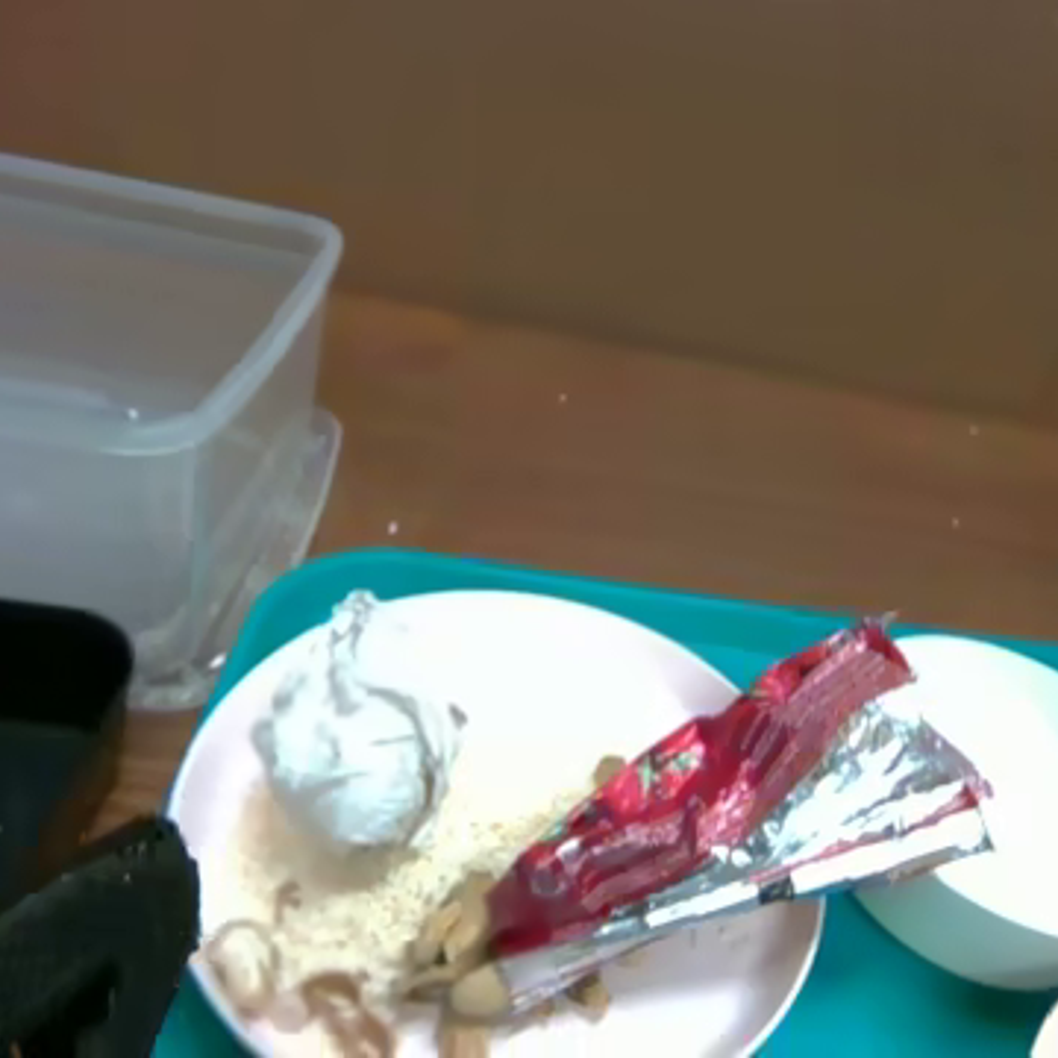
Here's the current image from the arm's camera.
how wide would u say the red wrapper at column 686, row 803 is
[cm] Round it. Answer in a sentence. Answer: To grasp the red wrapper at column 686, row 803, the gripper must open about 3 centimeters.
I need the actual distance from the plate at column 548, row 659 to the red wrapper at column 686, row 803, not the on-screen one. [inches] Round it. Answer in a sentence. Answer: The distance of the plate at column 548, row 659 from the red wrapper at column 686, row 803 is about 5 inches.
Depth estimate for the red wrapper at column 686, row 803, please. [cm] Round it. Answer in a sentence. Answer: In camera coordinates, the red wrapper at column 686, row 803 has a depth of 24 centimeters.
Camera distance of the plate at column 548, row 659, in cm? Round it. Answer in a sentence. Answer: The plate at column 548, row 659 has a depth from the camera of 34 centimeters.
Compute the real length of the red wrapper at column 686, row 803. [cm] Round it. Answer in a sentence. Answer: The object referred to as the red wrapper at column 686, row 803 is roughly 12 centimeters long.
